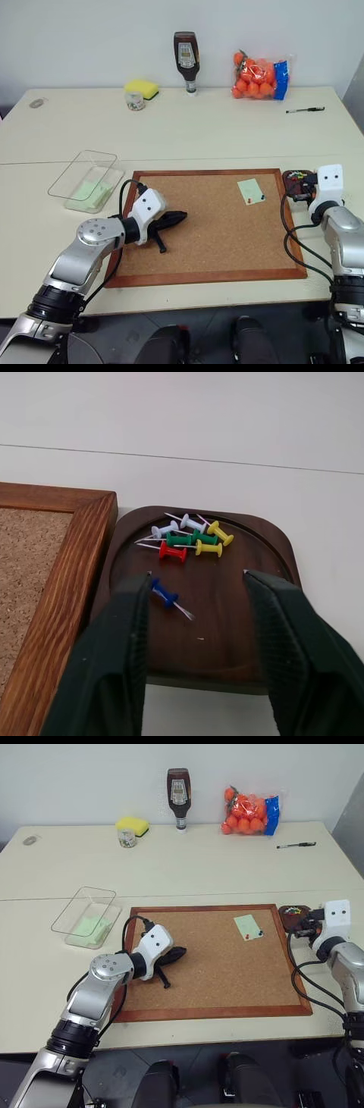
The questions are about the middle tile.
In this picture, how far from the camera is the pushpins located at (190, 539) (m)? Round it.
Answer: ~0.15 m
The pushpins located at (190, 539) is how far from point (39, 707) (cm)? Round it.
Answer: ~9 cm
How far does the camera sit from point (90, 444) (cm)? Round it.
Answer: ~22 cm
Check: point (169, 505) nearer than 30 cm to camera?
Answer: Yes
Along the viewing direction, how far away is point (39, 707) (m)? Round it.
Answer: ~0.09 m
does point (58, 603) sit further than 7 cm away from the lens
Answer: Yes
